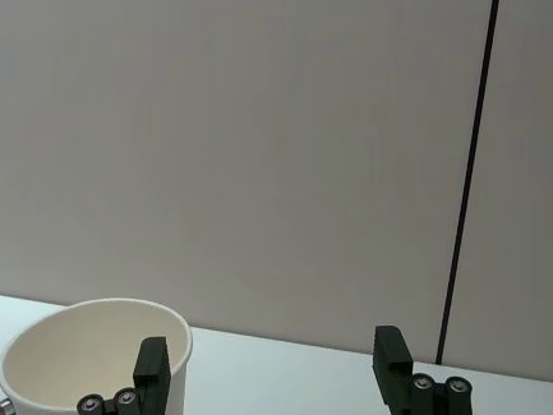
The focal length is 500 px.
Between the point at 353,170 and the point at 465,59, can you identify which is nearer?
the point at 465,59

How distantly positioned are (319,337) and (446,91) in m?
0.228

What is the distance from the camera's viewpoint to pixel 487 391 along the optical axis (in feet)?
1.303

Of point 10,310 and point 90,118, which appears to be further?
point 10,310

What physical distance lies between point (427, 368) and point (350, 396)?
74 millimetres

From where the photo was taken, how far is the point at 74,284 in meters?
0.477

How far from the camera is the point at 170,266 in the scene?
1.465 feet

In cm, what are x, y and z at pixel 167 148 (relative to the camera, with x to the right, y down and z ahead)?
(-8.9, -4.8, 40.7)

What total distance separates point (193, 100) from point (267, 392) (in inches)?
9.25

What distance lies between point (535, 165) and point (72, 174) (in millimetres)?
368

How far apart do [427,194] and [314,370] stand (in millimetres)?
169

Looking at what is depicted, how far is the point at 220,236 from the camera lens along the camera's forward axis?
425mm

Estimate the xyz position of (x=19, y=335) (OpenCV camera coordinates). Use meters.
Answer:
(-0.131, 0.065, 0.251)

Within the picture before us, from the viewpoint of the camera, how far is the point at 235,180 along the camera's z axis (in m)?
0.404

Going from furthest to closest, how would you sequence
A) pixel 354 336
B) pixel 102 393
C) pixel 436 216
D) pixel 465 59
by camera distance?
pixel 354 336 > pixel 436 216 > pixel 465 59 > pixel 102 393

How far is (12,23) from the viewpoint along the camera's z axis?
1.297ft

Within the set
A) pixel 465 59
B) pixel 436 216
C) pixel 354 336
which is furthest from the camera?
pixel 354 336

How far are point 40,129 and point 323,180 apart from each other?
0.248 metres

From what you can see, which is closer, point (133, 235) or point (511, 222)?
point (511, 222)

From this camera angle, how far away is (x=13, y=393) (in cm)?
21.6

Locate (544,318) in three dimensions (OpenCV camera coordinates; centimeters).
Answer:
(20.5, 8.5, 39.1)

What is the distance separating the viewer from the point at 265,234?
0.416 metres

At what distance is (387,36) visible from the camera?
0.342 meters
